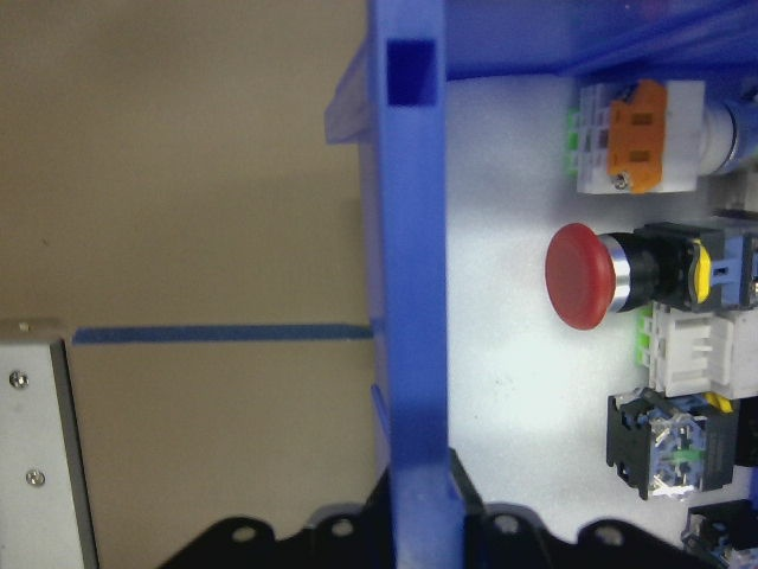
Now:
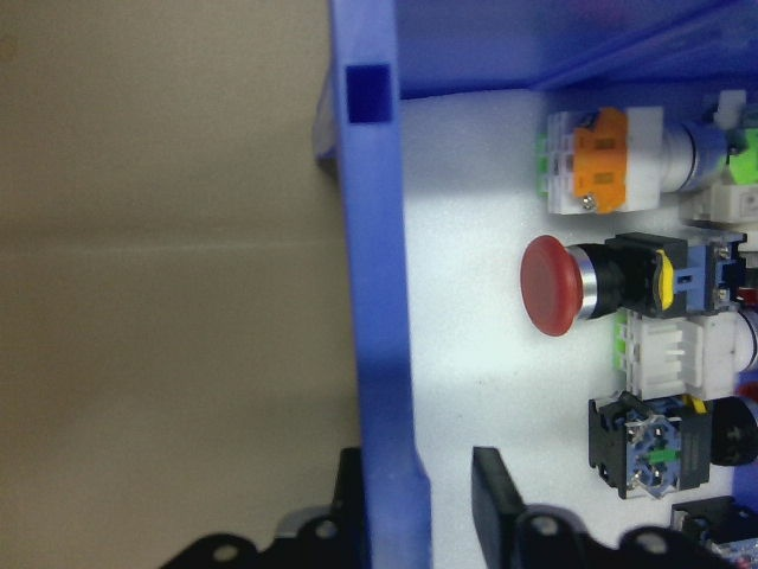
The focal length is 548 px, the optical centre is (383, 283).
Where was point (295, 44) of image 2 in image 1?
out of view
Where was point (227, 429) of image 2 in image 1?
[240, 39]
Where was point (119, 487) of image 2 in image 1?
[147, 93]
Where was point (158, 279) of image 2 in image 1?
out of view
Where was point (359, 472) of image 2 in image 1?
on the gripper
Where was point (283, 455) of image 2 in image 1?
[289, 70]
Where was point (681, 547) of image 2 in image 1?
on the gripper
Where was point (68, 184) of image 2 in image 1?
out of view
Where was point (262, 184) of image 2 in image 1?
out of view
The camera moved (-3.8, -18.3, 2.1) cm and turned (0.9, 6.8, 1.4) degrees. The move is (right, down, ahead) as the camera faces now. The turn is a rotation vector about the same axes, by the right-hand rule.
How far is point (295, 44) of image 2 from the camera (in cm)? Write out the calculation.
Same point in image 1: out of view, so can't triangulate
Depth by eye ≈ 22.3 cm
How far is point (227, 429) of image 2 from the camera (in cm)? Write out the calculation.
Same point in image 1: (240, 39)
Lens distortion: small
With the camera's turn undone = (240, 39) rotated by (-0.9, -6.8, -1.4) degrees = (163, 44)
Parallax in y = 44 − 429 = -385 px
Pixels from centre = 44 − 283 = -239 px
Depth = (focal length × move down − pixels from centre × move ahead) ÷ parallax = (548 × (-18.3) − (-239) × 2.1) ÷ (-385) = (-10028.4 − (-501.9)) ÷ (-385) = -9526.5 ÷ (-385) = 24.7 cm
